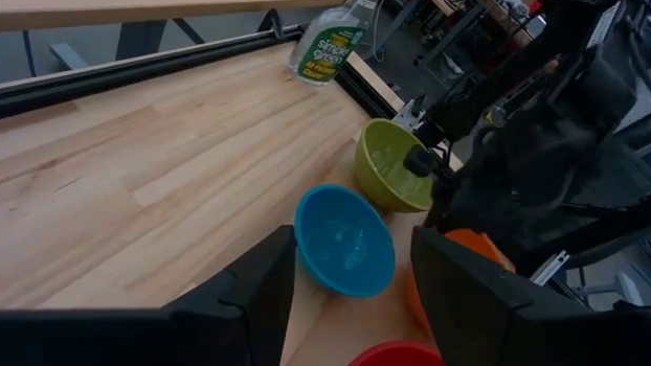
| 3D distance between the spot at pixel 144,175 and the spot at pixel 289,294 (cm) | 36.7 |
| range to the spot at pixel 137,116 (cm) | 43.5 |
| the spot at pixel 446,317 z distance from camera (cm) | 8.2 |
